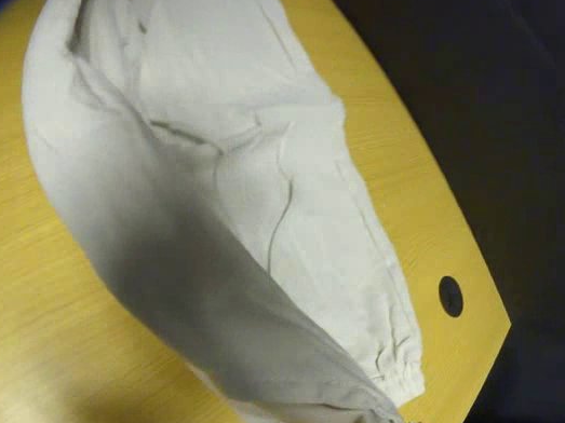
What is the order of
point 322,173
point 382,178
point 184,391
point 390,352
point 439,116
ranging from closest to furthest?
1. point 184,391
2. point 390,352
3. point 322,173
4. point 382,178
5. point 439,116

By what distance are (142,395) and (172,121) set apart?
213 millimetres

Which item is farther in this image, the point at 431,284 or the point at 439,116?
the point at 439,116

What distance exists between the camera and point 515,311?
451 mm

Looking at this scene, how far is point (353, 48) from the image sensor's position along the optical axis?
0.49 meters

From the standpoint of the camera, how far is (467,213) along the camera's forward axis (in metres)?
0.48

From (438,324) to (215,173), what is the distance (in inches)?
11.57

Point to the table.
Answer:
[5,332]

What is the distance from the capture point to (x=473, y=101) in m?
0.40

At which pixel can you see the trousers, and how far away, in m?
(211, 160), 0.258 m

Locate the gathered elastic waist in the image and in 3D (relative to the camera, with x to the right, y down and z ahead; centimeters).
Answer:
(394, 370), at (8.8, 14.9, 24.5)

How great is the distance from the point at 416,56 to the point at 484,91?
123mm

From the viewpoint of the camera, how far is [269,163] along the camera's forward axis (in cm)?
28.9

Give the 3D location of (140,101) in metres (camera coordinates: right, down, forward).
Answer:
(-0.116, -0.100, 0.245)

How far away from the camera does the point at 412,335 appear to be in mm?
275

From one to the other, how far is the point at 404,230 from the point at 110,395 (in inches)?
13.21

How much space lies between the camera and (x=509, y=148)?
0.38 m

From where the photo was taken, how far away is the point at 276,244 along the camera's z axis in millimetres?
258

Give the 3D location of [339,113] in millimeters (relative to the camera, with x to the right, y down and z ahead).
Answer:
(54, -120, 355)

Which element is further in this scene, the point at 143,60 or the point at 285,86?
the point at 285,86
